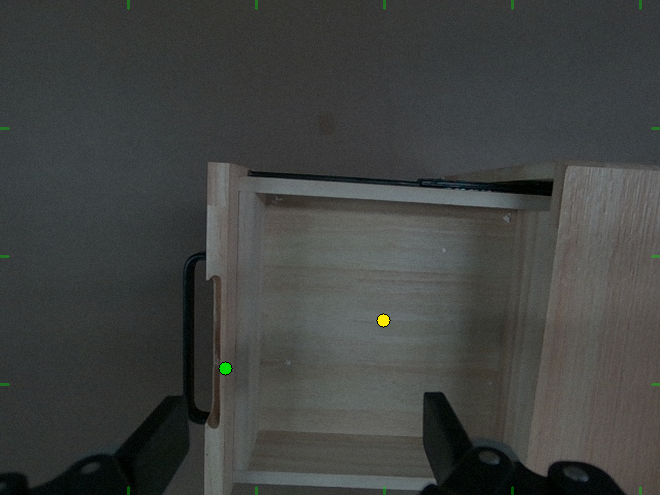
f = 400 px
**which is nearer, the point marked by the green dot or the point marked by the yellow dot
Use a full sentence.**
Between the point marked by the yellow dot and the point marked by the green dot, the nearer to the camera turns out to be the point marked by the green dot.

